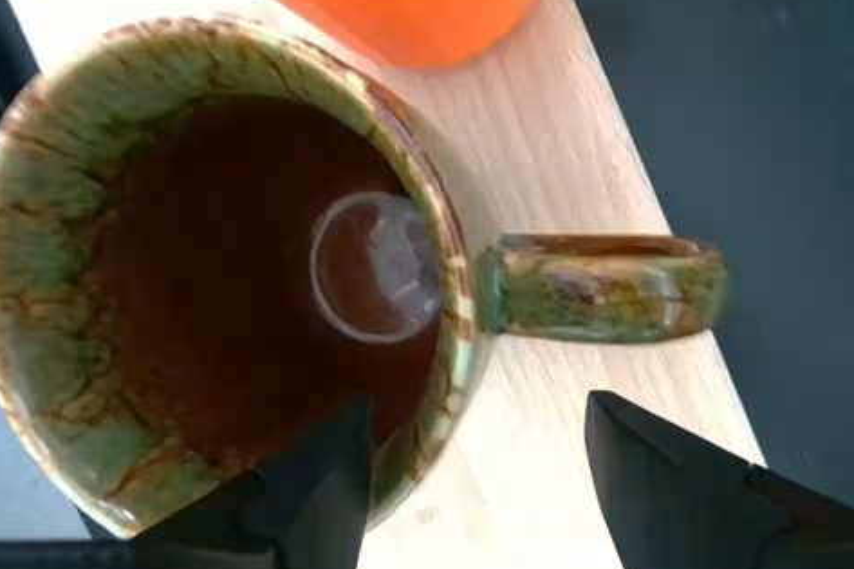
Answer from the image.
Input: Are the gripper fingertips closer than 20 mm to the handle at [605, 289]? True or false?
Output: false
